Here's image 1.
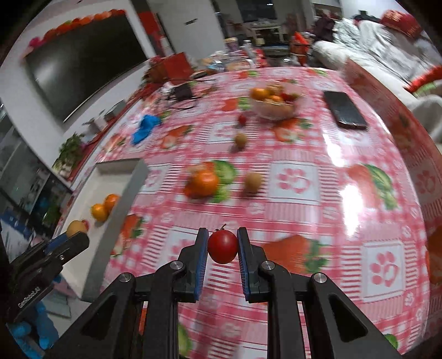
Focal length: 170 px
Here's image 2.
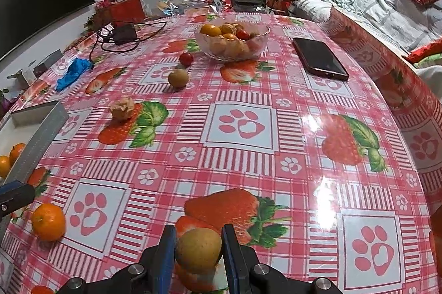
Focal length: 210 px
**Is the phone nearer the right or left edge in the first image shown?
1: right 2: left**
1: right

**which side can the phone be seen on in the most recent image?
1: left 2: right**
2: right

